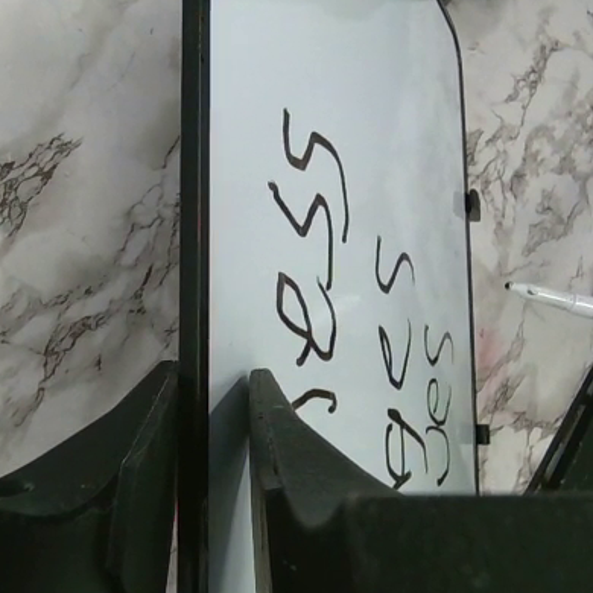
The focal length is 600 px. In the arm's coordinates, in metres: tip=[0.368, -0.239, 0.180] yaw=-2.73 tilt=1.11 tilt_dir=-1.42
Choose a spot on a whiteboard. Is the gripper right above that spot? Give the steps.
Whiteboard: at (341, 272)
Where the gripper would land: (209, 384)
Error right in the image ≈ 0.058 m
Error up in the image ≈ 0.039 m
Image right, in the arm's axes = (cos(yaw), sin(yaw)) = (cos(-2.73), sin(-2.73)) = (-0.916, -0.400)
Image up, in the arm's axes = (-sin(yaw), cos(yaw)) = (0.400, -0.916)
Move = error right × image right + error up × image up = 0.058 × (-0.916, -0.400) + 0.039 × (0.400, -0.916) = (-0.038, -0.059) m
Goal = tip + move = (0.368, -0.239) + (-0.038, -0.059) = (0.330, -0.298) m
Length of the move = √((-0.038)² + (-0.059)²) = 0.070 m
Lined up (within 0.02 m)? 0.070 ≥ 0.02, so no
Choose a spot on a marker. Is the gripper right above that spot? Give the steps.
Marker: at (584, 306)
Where the gripper would land: (209, 384)
Error right in the image ≈ 0.206 m
Error up in the image ≈ 0.041 m
Image right, in the arm's axes = (cos(yaw), sin(yaw)) = (cos(-2.73), sin(-2.73)) = (-0.916, -0.400)
Image up, in the arm's axes = (-sin(yaw), cos(yaw)) = (0.400, -0.916)
Move = error right × image right + error up × image up = 0.206 × (-0.916, -0.400) + 0.041 × (0.400, -0.916) = (-0.172, -0.120) m
Goal = tip + move = (0.368, -0.239) + (-0.172, -0.120) = (0.196, -0.359) m
Length of the move = √((-0.172)² + (-0.120)²) = 0.210 m
Lined up (within 0.02 m)? 0.210 ≥ 0.02, so no
